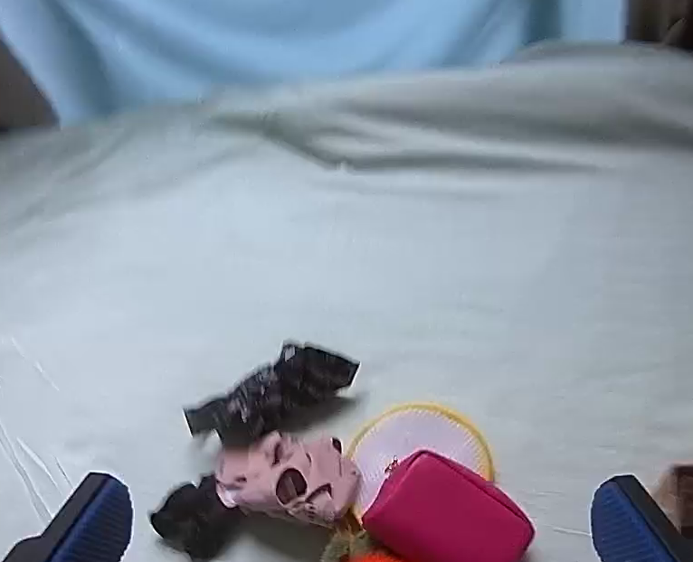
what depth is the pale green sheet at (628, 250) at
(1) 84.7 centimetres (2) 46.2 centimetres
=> 2
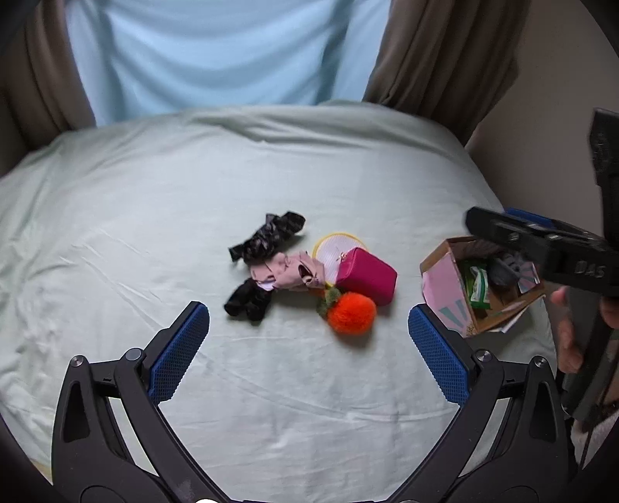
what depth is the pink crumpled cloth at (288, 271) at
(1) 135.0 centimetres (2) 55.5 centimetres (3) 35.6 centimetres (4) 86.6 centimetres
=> 3
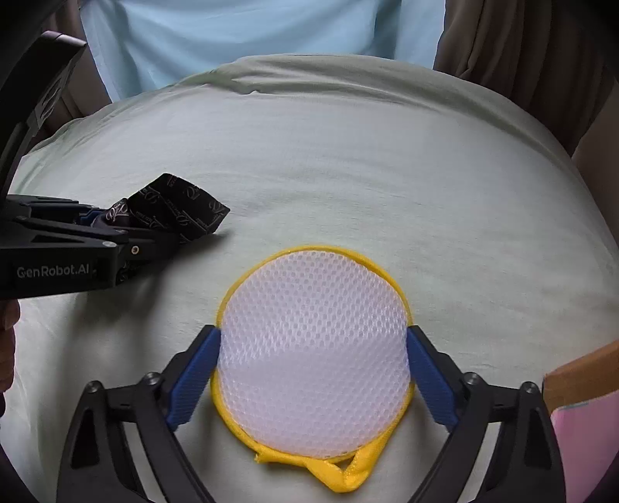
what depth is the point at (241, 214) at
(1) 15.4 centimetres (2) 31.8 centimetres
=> 1
